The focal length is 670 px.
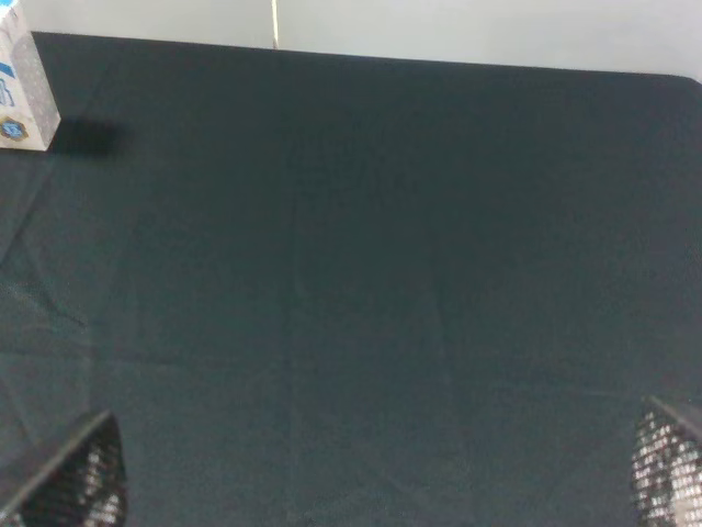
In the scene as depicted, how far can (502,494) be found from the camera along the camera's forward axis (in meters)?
0.354

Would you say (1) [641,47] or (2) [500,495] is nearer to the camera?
(2) [500,495]

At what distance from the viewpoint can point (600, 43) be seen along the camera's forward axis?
636 millimetres

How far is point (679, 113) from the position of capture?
58.5 centimetres

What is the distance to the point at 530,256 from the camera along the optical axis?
0.467 metres

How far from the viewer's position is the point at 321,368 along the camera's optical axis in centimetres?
39.9

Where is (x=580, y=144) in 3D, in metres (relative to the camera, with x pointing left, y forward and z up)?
(-0.186, 0.551, 0.098)

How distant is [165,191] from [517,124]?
29.2 centimetres

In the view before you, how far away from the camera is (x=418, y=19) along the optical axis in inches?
24.25

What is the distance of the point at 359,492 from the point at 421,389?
0.072 m

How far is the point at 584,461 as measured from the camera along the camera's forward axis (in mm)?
369

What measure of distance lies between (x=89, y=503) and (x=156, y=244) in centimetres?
36.8

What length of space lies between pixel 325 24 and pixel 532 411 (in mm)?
405

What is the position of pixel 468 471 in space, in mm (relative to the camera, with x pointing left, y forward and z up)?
(-62, 362, -111)

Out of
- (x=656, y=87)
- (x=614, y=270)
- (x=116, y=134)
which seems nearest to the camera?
(x=614, y=270)

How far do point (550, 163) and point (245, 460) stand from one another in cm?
33.2

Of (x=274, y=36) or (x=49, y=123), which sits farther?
(x=274, y=36)

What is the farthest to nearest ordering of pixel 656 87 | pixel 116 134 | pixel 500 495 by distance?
1. pixel 656 87
2. pixel 116 134
3. pixel 500 495

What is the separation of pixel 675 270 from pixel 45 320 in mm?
414

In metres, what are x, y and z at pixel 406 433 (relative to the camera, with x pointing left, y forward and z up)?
(-0.030, 0.375, -0.094)

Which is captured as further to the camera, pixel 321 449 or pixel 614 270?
pixel 614 270

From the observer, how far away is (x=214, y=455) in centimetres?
36.1

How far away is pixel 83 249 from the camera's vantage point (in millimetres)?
451
